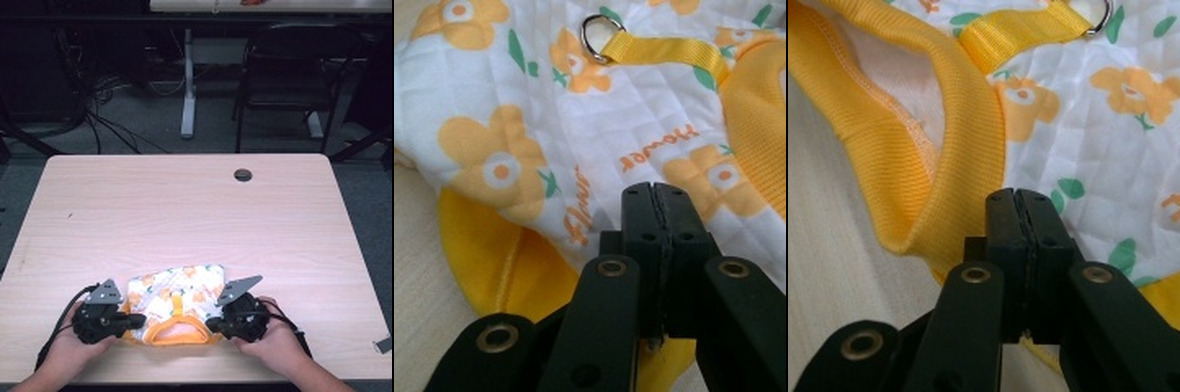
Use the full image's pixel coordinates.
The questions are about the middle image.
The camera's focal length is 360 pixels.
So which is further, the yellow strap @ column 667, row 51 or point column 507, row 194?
The yellow strap @ column 667, row 51.
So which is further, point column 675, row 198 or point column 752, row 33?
Point column 752, row 33.
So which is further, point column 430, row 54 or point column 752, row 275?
Point column 430, row 54.
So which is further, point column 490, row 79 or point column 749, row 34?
Point column 749, row 34.
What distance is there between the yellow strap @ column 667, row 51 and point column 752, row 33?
4.2 centimetres.
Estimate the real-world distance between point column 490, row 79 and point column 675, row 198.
5.6 centimetres.
